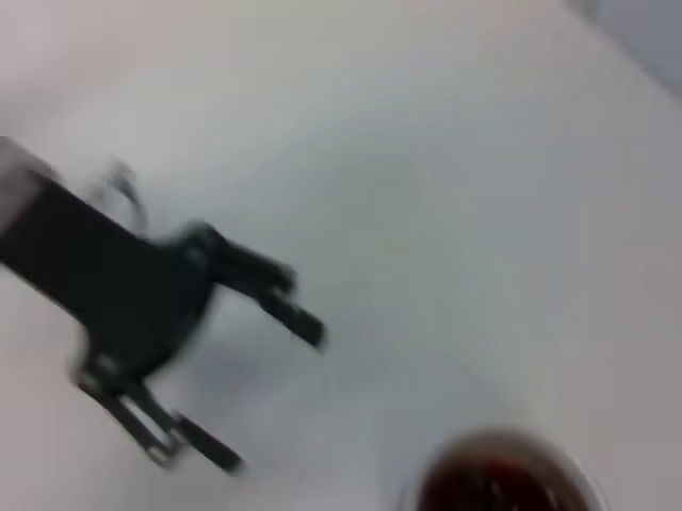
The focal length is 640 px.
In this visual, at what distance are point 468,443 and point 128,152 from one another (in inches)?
13.18

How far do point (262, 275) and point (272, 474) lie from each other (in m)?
0.131

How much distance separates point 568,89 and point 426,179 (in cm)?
12.6

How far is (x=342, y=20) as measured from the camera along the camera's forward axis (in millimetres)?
523

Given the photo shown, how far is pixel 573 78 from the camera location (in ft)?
1.550

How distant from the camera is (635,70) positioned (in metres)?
0.469

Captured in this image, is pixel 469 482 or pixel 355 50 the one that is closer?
pixel 469 482

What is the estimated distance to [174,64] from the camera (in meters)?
0.518

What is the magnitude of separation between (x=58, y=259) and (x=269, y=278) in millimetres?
92

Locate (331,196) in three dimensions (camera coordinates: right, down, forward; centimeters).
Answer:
(-1.1, -4.2, 44.4)

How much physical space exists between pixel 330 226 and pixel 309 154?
0.063 metres

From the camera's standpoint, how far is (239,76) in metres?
0.506

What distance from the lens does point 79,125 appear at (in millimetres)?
498

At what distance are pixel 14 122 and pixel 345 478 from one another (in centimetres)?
37.5

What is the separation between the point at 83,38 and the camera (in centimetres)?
54.2

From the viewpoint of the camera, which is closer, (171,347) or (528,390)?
(171,347)

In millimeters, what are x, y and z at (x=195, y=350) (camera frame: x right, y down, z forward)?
(-94, 58, 399)

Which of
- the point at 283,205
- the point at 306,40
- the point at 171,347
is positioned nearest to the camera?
the point at 171,347

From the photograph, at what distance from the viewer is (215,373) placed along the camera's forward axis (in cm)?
39.0

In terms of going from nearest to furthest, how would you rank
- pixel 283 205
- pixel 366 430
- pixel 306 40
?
pixel 366 430 < pixel 283 205 < pixel 306 40

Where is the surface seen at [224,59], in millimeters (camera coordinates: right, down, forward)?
(-99, -158, 516)

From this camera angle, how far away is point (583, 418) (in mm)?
356

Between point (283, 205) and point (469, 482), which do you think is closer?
point (469, 482)
